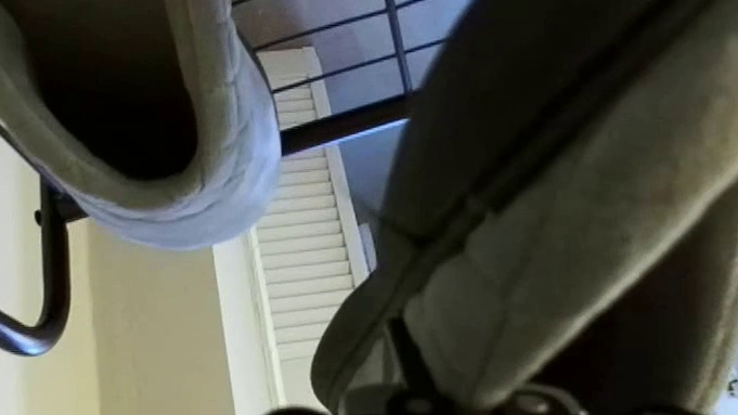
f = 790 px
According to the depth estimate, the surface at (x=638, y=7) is 0.118 meters from the camera.
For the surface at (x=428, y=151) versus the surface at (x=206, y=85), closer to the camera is the surface at (x=428, y=151).
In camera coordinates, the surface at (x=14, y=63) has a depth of 0.263 meters.
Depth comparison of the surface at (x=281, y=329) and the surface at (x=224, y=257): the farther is the surface at (x=281, y=329).
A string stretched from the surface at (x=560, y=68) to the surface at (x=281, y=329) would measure 1.469 meters.
